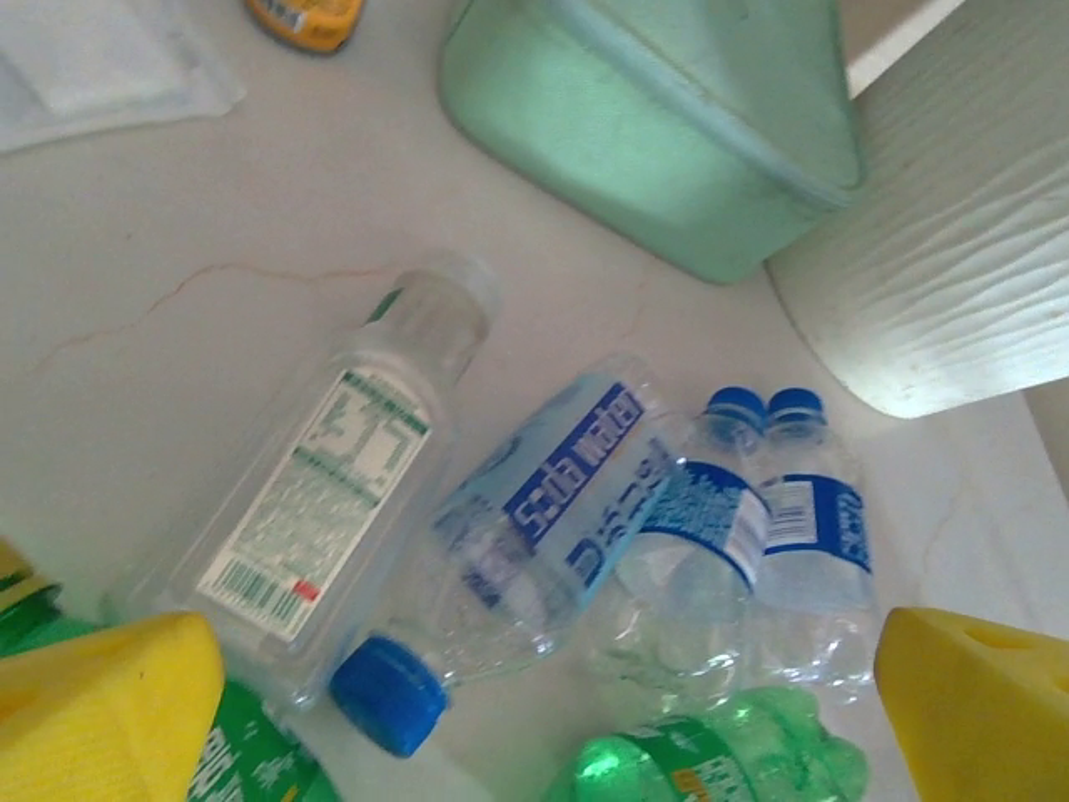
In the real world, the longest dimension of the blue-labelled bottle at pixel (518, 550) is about 15.8 centimetres.
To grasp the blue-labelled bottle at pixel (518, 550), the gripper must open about 5.6 centimetres.
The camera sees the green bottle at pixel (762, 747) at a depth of 22.7 centimetres.
